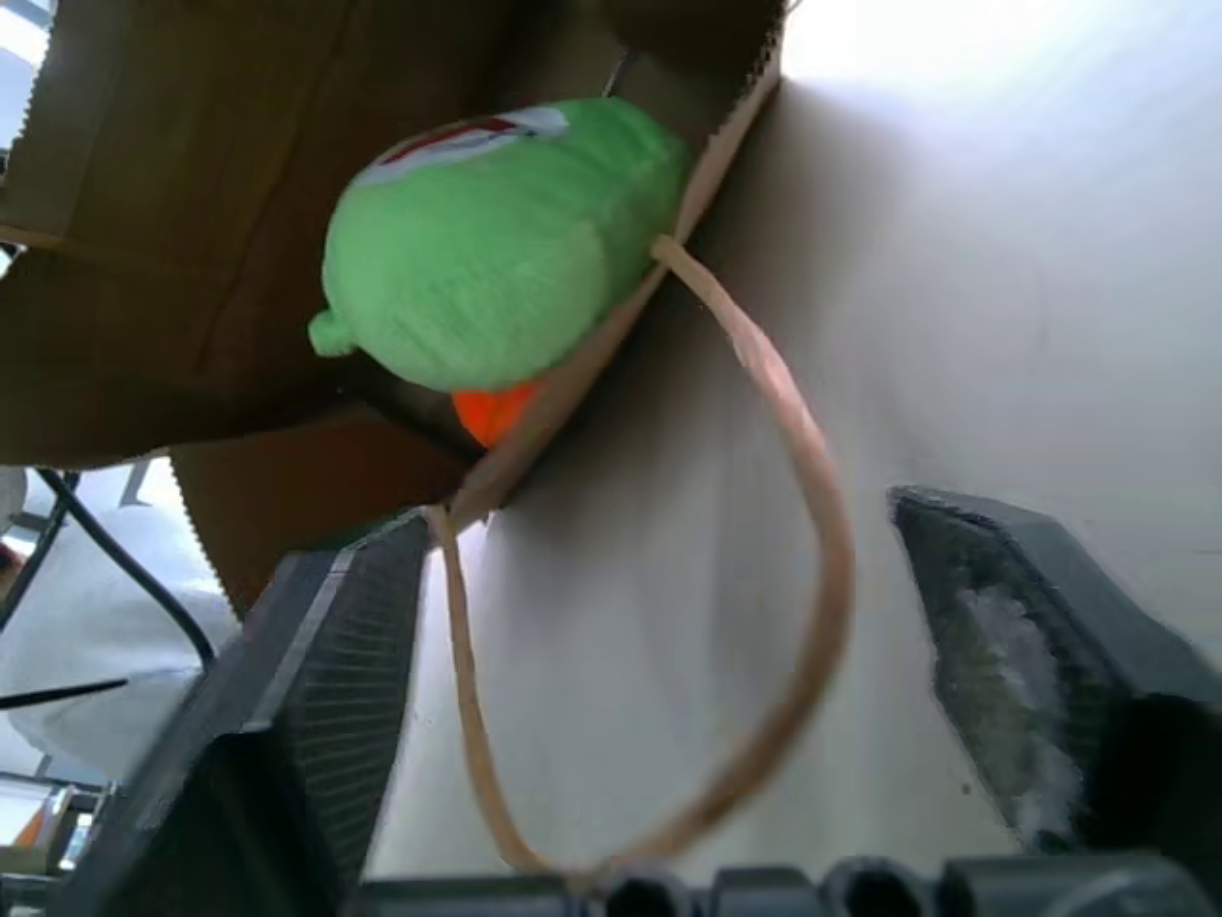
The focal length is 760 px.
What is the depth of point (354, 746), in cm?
7.2
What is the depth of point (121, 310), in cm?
21.9
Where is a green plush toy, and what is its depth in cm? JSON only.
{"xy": [482, 247], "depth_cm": 16.6}
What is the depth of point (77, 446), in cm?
22.6
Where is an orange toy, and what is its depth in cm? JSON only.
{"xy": [489, 415], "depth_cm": 21.3}
